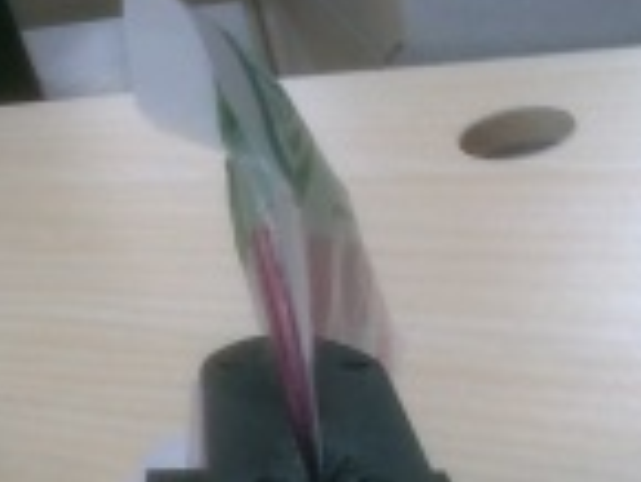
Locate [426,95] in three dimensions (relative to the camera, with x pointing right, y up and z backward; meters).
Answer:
(0.051, 0.072, -0.506)

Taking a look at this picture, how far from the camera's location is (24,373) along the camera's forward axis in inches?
14.50

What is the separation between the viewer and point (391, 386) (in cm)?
9.9

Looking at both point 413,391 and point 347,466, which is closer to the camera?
point 347,466

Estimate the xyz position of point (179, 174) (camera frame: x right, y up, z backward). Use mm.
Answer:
(-74, 34, -495)

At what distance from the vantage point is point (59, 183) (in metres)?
0.525

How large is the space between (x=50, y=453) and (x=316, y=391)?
0.253 metres

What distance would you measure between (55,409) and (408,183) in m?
0.182

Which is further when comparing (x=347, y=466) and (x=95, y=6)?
(x=95, y=6)

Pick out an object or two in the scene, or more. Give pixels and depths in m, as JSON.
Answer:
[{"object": "bag", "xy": [276, 179], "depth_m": 0.113}]

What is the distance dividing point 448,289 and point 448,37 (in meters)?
2.124

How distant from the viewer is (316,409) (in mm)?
91

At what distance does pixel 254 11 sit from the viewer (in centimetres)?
191.0

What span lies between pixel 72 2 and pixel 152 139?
1680mm

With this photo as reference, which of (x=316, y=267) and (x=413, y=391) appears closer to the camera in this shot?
(x=316, y=267)

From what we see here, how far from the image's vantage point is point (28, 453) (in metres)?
0.324

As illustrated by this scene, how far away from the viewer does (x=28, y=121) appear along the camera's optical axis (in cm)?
62.3

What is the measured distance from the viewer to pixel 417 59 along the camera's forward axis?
94.36 inches
